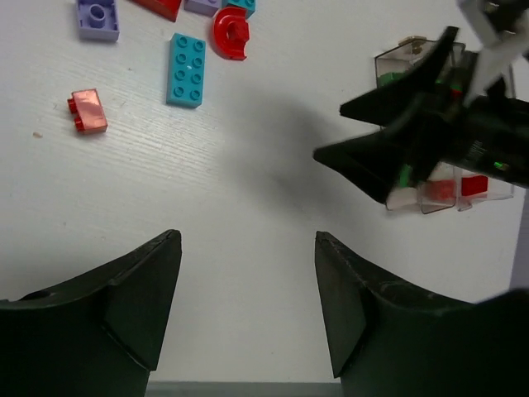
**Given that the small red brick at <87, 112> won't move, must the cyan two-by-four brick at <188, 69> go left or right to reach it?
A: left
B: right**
A

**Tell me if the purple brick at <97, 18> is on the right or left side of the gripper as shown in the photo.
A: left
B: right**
A

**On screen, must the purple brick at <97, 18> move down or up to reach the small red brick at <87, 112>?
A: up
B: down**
B

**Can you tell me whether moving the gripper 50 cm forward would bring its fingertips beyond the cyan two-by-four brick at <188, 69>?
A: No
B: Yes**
B

